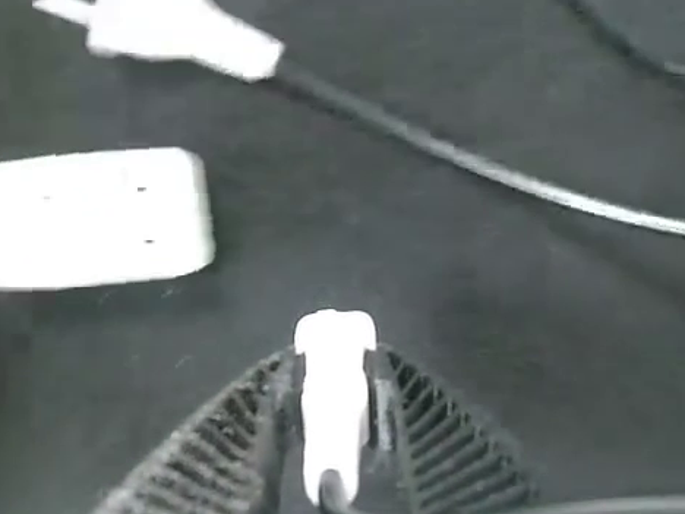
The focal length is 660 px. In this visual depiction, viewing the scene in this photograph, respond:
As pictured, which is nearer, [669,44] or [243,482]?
[243,482]

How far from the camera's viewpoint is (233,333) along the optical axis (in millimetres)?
173

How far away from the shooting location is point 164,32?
16.3 centimetres

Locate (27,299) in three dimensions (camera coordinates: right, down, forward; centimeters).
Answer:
(-8.0, 1.1, 17.4)

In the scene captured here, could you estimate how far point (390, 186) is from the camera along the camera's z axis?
0.173m

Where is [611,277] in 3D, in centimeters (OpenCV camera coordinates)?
(7.1, 0.5, 17.4)

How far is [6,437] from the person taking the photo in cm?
17.4

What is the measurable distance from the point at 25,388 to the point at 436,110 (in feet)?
0.418

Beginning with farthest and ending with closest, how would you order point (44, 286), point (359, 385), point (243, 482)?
point (44, 286), point (359, 385), point (243, 482)

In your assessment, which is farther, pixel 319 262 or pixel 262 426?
pixel 319 262

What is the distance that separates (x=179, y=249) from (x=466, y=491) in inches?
3.76

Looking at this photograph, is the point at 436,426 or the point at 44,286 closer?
the point at 436,426

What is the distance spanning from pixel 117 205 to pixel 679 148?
14.4cm

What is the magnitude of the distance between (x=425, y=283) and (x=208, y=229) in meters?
0.057

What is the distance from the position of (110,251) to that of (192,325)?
0.028m

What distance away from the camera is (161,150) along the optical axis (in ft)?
0.535

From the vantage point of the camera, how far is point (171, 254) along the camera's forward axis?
16.0 centimetres

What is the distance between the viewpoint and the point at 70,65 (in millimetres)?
174

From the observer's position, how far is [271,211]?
6.83 inches

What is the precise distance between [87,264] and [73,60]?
5.4 cm

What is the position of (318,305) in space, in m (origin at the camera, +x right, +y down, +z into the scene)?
(-0.006, 0.013, 0.173)

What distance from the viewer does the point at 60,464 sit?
173 mm

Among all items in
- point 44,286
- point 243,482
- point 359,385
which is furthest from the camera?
point 44,286
